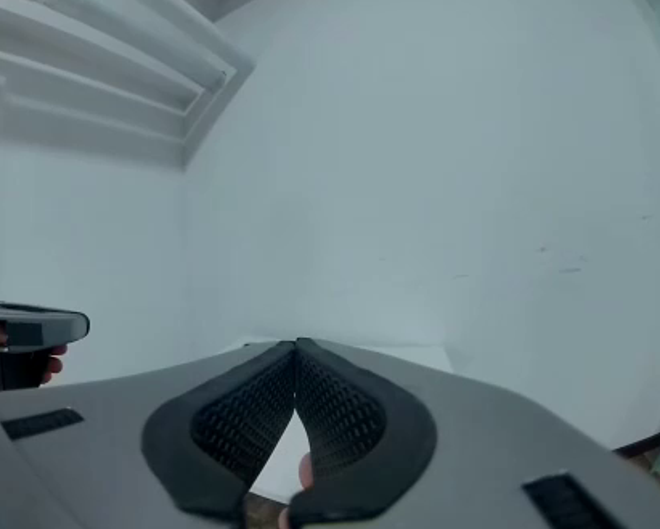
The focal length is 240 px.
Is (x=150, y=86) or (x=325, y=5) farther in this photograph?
(x=150, y=86)

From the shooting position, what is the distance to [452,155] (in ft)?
2.343

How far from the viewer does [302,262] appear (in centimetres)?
94.7

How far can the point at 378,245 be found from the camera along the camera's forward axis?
84.6 centimetres

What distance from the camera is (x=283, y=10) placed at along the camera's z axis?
77.0 centimetres

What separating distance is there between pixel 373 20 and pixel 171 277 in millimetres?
1498

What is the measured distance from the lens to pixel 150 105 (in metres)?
0.863

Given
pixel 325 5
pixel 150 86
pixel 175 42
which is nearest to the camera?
pixel 175 42

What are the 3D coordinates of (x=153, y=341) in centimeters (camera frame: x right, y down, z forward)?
(-82.4, 40.1, 98.8)

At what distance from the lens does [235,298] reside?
108.8cm

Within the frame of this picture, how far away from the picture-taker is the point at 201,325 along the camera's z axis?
1.199 m

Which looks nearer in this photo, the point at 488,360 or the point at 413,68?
the point at 413,68

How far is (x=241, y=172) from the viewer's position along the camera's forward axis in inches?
38.46

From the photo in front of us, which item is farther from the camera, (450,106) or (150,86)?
(150,86)

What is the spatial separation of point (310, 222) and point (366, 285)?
12.27 inches

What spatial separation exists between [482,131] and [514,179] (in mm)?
189

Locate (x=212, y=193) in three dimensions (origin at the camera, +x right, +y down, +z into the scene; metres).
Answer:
(-0.563, -0.329, 1.046)

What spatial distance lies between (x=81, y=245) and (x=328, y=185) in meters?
1.020

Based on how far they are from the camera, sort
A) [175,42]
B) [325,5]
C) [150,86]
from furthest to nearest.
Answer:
1. [150,86]
2. [325,5]
3. [175,42]

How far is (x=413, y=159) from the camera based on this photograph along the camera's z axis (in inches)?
29.74

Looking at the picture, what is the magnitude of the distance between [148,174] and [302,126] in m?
0.788

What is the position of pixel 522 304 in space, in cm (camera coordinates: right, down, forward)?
(64.1, 15.4, 72.2)

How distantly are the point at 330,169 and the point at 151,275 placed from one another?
37.42 inches
